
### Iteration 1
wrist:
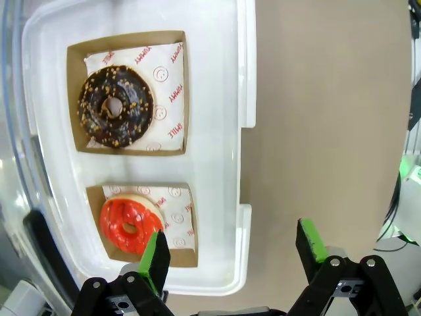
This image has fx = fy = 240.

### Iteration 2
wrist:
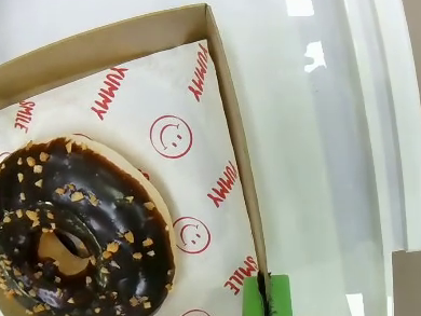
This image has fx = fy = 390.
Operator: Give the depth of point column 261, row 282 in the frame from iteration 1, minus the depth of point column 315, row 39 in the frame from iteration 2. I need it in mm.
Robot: 242 mm

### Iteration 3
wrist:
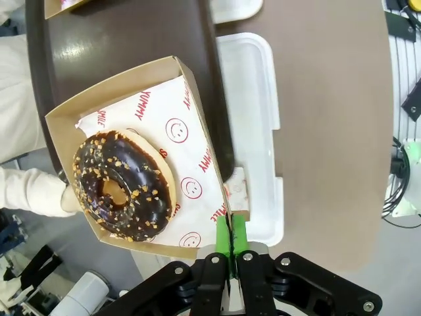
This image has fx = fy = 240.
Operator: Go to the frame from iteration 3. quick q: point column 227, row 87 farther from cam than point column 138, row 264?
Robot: no
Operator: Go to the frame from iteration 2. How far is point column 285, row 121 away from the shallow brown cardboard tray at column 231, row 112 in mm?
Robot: roughly 22 mm
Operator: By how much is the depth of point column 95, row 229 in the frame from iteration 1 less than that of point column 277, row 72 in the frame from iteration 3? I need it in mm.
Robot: 64 mm
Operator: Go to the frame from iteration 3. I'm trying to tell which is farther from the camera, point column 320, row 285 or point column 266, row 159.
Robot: point column 266, row 159
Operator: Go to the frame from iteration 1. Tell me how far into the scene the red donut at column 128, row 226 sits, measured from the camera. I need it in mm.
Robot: roughly 307 mm
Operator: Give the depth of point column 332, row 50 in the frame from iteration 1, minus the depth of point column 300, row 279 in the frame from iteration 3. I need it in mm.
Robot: 152 mm
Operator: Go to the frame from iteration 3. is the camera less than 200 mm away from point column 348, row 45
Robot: no
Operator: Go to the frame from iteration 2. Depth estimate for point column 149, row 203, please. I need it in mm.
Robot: roughly 145 mm
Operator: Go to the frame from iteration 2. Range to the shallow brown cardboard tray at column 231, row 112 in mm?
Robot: roughly 139 mm
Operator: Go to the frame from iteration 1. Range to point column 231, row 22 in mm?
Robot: roughly 228 mm
